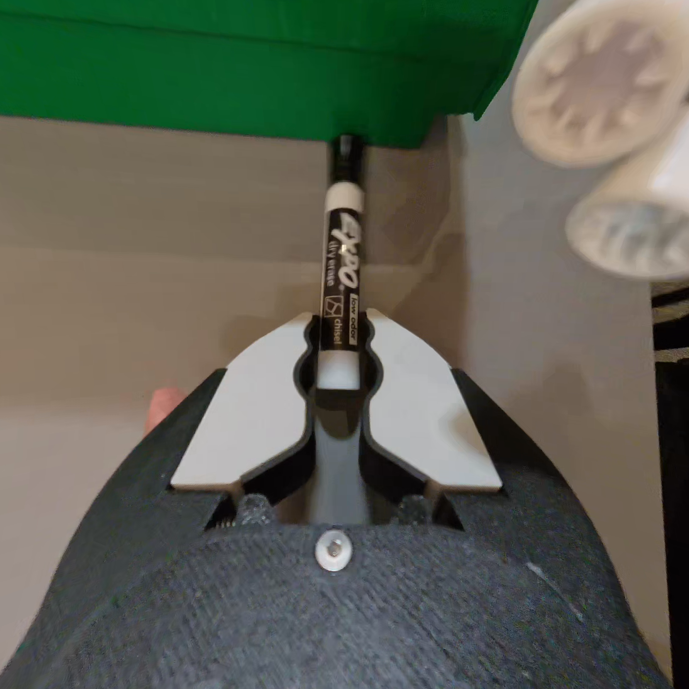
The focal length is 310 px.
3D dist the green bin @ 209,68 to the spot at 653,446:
10 inches.
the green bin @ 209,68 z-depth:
5 inches.
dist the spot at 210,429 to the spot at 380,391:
2 inches.
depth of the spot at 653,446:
6 inches.
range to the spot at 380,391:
3 inches.
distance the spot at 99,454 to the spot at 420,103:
8 inches.
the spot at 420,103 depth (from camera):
5 inches.
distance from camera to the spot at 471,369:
6 inches.
